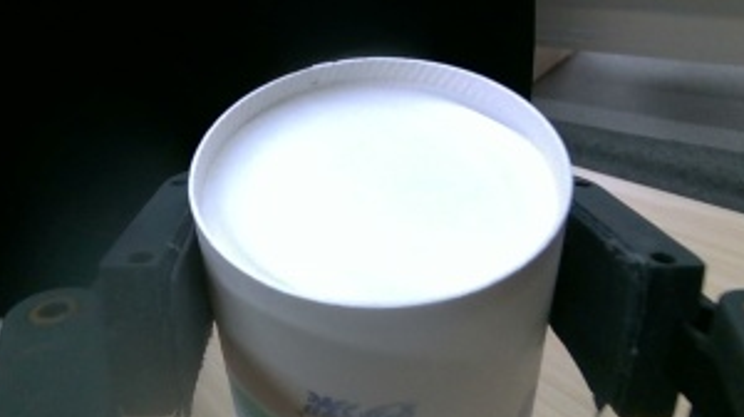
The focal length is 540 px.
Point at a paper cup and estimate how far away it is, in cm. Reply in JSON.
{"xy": [380, 174], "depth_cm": 8.2}
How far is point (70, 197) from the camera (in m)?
0.737
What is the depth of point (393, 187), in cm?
8.0
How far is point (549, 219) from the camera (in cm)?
7.4
